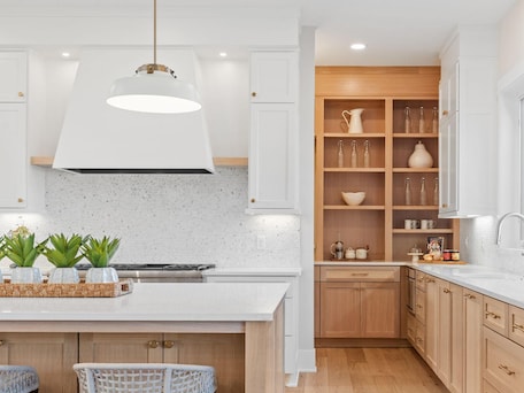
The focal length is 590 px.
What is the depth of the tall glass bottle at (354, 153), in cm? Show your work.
Endpoints: (354, 139), (354, 167)
Real size ≈ 29.8 cm
Apparent size = 167 - 139 = 28 px
Depth = focal length * real size / apparent size = 590 * 29.8 / 28 = 627.9 cm
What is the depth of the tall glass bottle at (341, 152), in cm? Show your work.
Endpoints: (340, 139), (340, 167)
Real size ≈ 29.9 cm
Apparent size = 167 - 139 = 28 px
Depth = focal length * real size / apparent size = 590 * 29.9 / 28 = 630.0 cm
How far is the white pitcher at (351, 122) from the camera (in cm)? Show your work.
Endpoints: (352, 109), (352, 134)
Real size ≈ 26.3 cm
Apparent size = 134 - 109 = 25 px
Depth = focal length * real size / apparent size = 590 * 26.3 / 25 = 620.7 cm
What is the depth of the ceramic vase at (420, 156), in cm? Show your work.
Endpoints: (420, 140), (420, 169)
Real size ≈ 29.8 cm
Apparent size = 169 - 140 = 29 px
Depth = focal length * real size / apparent size = 590 * 29.8 / 29 = 606.3 cm
